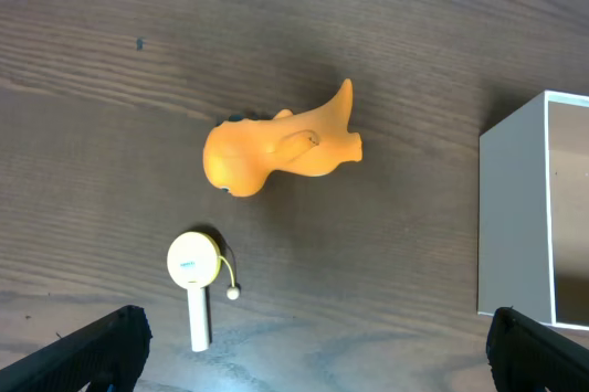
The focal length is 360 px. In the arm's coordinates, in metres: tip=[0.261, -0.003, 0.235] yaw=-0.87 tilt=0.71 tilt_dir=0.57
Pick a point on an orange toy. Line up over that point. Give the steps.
Orange toy: at (300, 144)
Spot straight below the gripper: (282, 299)
Offset right in the image ~ 0.009 m
Offset up in the image ~ 0.122 m
Image right, in the arm's axes = (cos(yaw), sin(yaw)) = (cos(-0.87), sin(-0.87)) = (0.645, -0.764)
Image up, in the arm's axes = (-sin(yaw), cos(yaw)) = (0.764, 0.645)
Move = offset right * image right + offset up * image up = 0.009 * (0.645, -0.764) + 0.122 * (0.764, 0.645) = (0.099, 0.072) m
Goal = tip + move = (0.261, -0.003) + (0.099, 0.072) = (0.360, 0.069) m
Length of the move = sqrt(0.099**2 + 0.072**2) = 0.122 m
Lined up before the move (within 0.02 m)? 0.122 >= 0.02, so no
